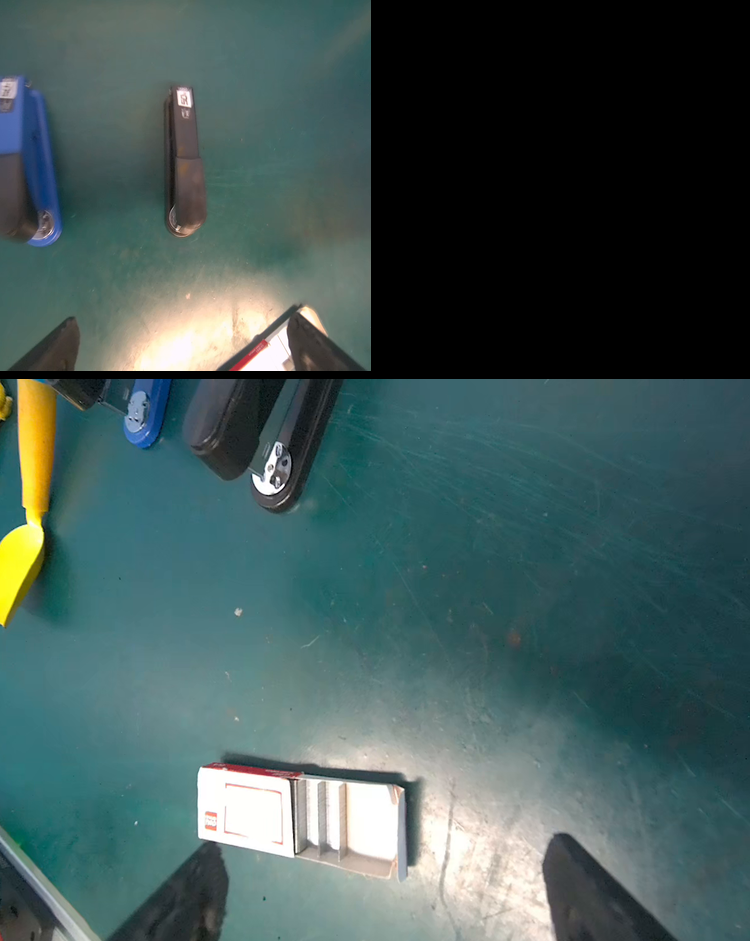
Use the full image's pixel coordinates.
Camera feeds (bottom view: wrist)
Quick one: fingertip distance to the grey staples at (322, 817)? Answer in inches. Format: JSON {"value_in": 4.8}
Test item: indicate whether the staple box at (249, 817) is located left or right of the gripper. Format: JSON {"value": "left"}
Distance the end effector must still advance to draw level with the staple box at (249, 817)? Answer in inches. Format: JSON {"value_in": 3.5}
